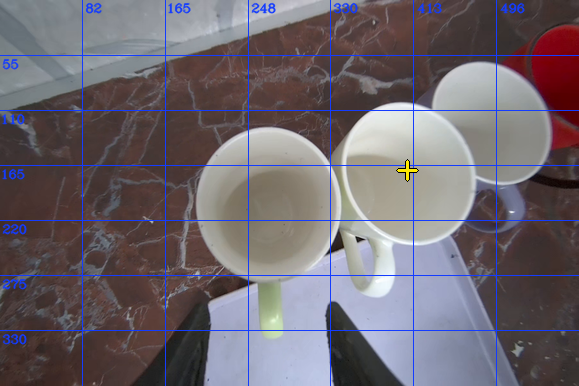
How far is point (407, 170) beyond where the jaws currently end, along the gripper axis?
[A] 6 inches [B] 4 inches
B
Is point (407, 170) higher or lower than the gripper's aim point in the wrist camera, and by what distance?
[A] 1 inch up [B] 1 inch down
A
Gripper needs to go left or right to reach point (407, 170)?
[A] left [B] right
B
